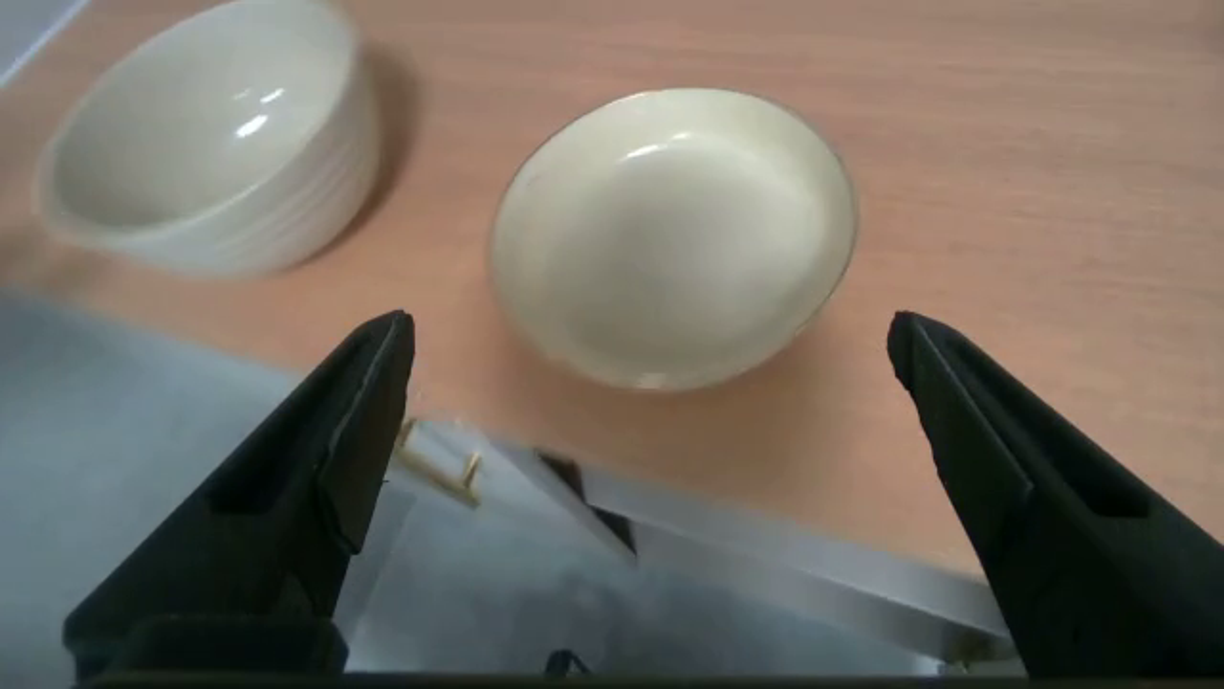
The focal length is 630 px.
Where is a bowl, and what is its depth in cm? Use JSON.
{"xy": [674, 240], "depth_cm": 27.5}
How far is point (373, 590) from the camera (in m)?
1.026
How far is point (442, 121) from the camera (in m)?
0.347
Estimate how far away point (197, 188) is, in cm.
31.7
